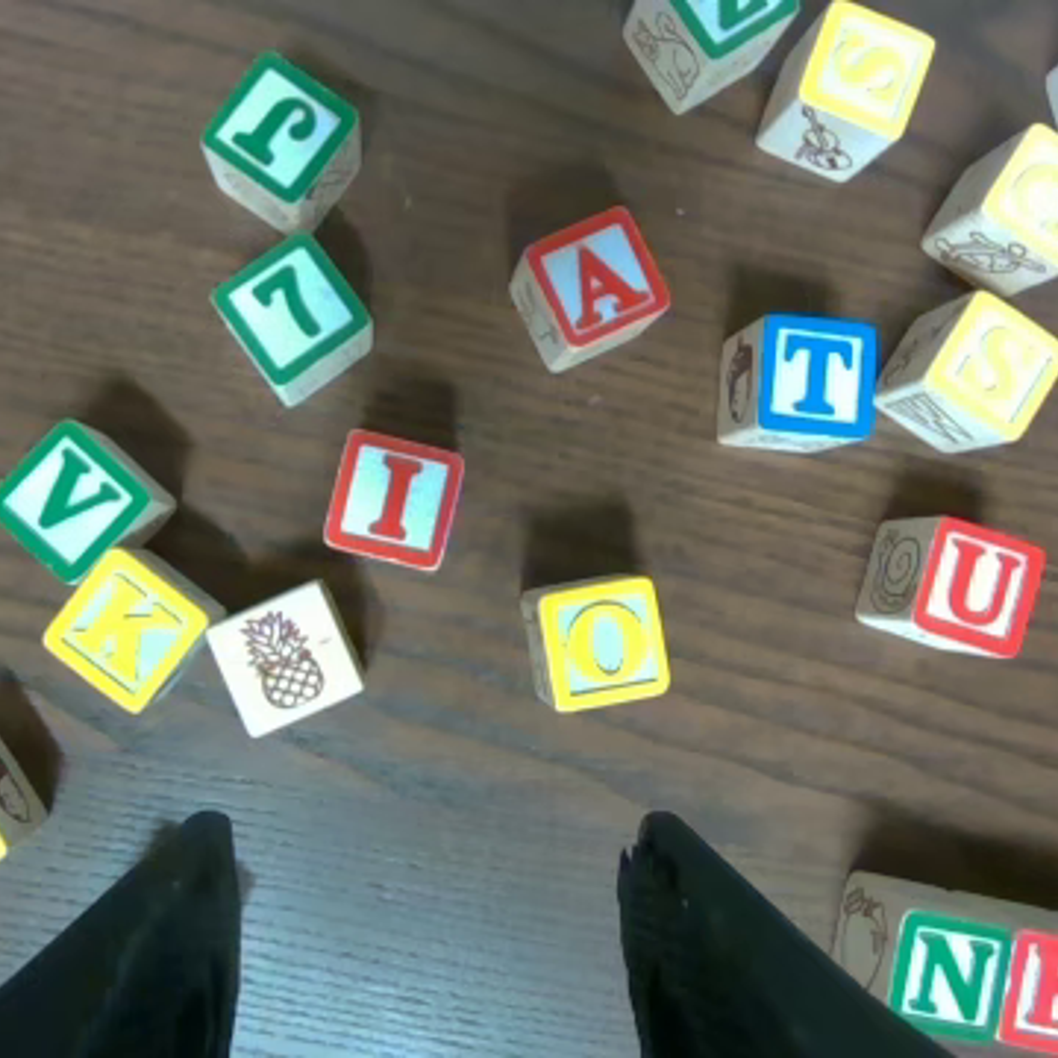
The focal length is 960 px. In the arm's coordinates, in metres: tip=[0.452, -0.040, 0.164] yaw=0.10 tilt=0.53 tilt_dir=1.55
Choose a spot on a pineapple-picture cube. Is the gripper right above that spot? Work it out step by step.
Pineapple-picture cube: at (283, 648)
Going straight down, the gripper lands at: (375, 693)
Offset right in the image ≈ -0.024 m
Offset up in the image ≈ 0.014 m
Image right, in the arm's axes = (cos(yaw), sin(yaw)) = (cos(0.10), sin(0.10)) = (0.995, 0.100)
Image up, in the arm's axes = (-sin(yaw), cos(yaw)) = (-0.100, 0.995)
Move = offset right * image right + offset up * image up = -0.024 * (0.995, 0.100) + 0.014 * (-0.100, 0.995) = (-0.025, 0.012) m
New position = tip + move = (0.452, -0.040) + (-0.025, 0.012) = (0.427, -0.028) m
Length of the move = sqrt((-0.025)^2 + 0.012^2) = 0.028 m
Lined up (within 0.02 m)? 0.028 >= 0.02, so no
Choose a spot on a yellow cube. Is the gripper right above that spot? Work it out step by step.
Yellow cube: at (133, 621)
Going straight down, the gripper lands at: (375, 693)
Offset right in the image ≈ -0.060 m
Offset up in the image ≈ 0.020 m
Image right, in the arm's axes = (cos(yaw), sin(yaw)) = (cos(0.10), sin(0.10)) = (0.995, 0.100)
Image up, in the arm's axes = (-sin(yaw), cos(yaw)) = (-0.100, 0.995)
Move = offset right * image right + offset up * image up = -0.060 * (0.995, 0.100) + 0.020 * (-0.100, 0.995) = (-0.062, 0.014) m
New position = tip + move = (0.452, -0.040) + (-0.062, 0.014) = (0.390, -0.026) m
Length of the move = sqrt((-0.062)^2 + 0.014^2) = 0.064 m
Lined up (within 0.02 m)? 0.064 >= 0.02, so no
